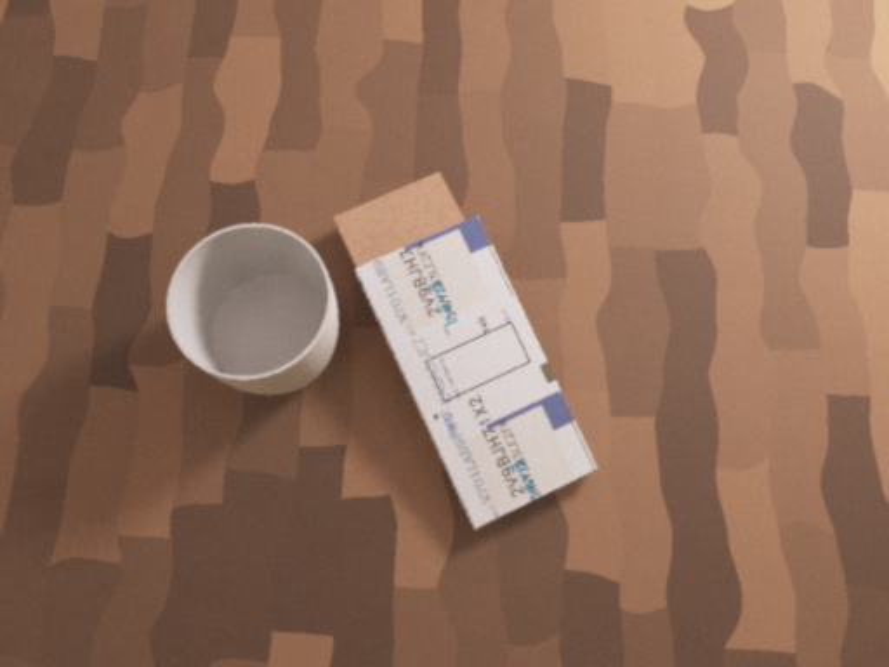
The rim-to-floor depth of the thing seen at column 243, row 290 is 6 centimeters.
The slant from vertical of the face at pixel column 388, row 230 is 90 degrees.
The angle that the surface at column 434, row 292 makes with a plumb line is 79 degrees.
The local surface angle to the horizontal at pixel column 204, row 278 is 87 degrees.
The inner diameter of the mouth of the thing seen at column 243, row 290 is 8 centimeters.
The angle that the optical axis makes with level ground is 74 degrees.
